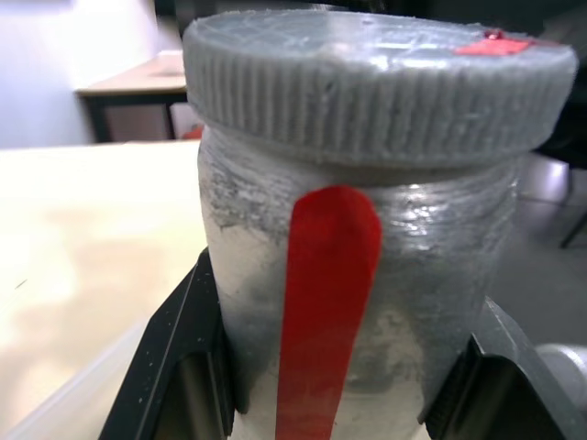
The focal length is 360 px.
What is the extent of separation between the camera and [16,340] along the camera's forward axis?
256mm

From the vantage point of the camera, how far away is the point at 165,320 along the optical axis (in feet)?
0.207

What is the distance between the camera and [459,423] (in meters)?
0.064

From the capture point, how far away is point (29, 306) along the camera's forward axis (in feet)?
0.931

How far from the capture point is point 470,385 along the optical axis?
0.198ft

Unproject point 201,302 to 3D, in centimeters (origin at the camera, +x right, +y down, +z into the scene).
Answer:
(-1.7, 1.5, 6.6)

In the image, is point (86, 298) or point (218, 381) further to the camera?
point (86, 298)

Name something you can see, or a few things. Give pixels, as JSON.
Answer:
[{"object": "jar", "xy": [353, 276]}]

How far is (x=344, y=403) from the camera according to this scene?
0.059 meters

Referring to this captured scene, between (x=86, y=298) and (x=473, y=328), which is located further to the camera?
(x=86, y=298)

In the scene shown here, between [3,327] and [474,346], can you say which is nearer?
[474,346]

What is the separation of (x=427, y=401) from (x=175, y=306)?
4.8 centimetres

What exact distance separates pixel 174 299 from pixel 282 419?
0.095 ft

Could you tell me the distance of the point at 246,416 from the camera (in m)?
0.069

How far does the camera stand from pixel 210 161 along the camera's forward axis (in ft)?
0.187

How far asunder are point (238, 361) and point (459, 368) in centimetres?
3.7

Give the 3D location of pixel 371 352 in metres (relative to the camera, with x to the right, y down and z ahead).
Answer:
(0.012, 0.020, 0.054)

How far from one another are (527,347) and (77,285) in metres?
0.334
